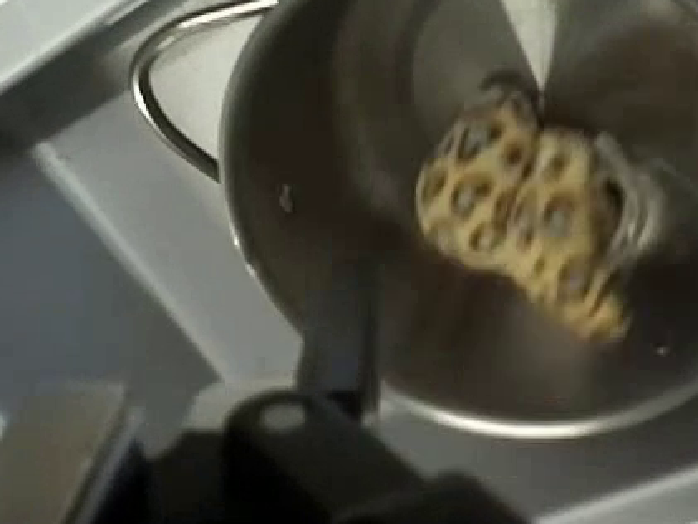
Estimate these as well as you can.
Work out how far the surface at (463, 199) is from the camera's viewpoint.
Around 27.7 centimetres.
